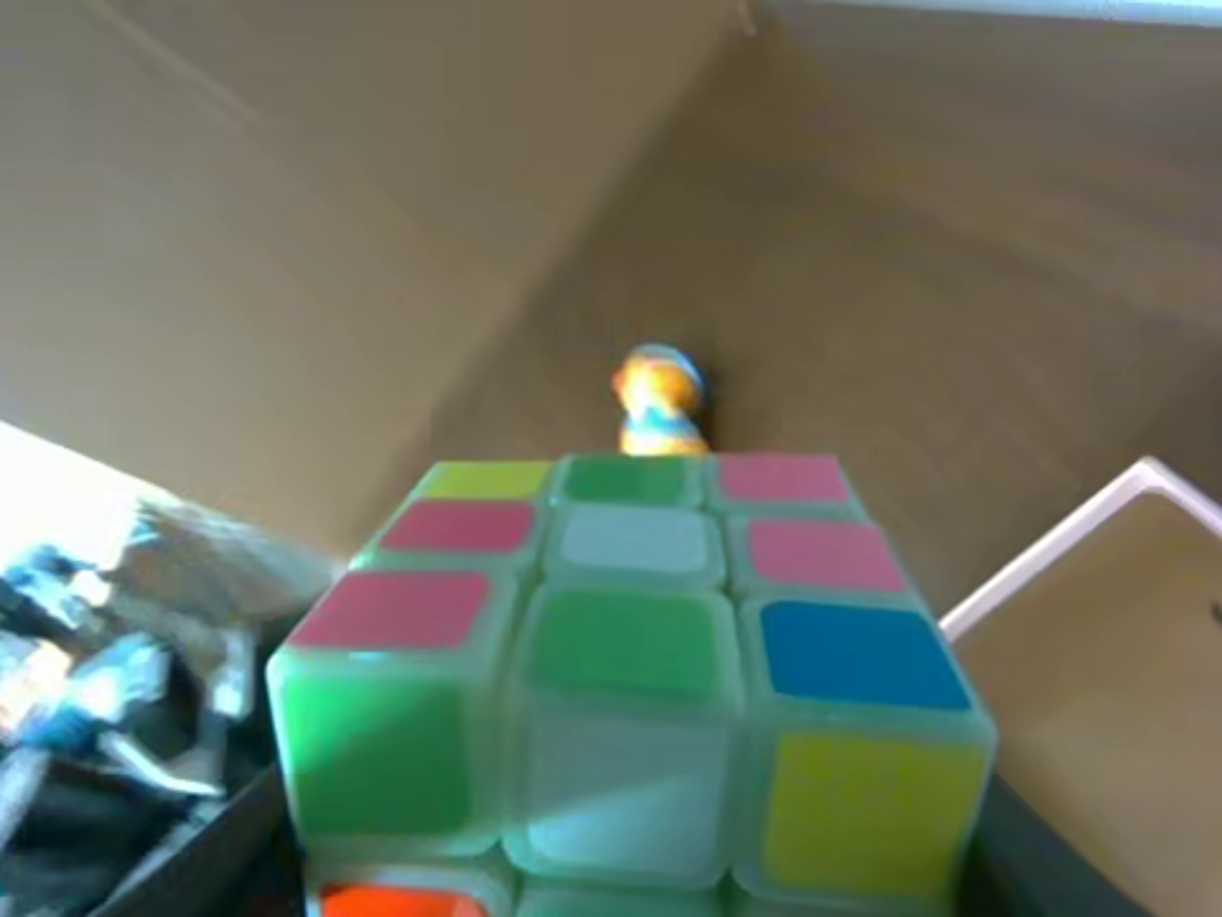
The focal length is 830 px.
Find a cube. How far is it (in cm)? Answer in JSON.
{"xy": [866, 722], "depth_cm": 6.1}
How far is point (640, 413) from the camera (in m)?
0.580
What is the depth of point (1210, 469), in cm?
33.8
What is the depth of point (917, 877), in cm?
6.3
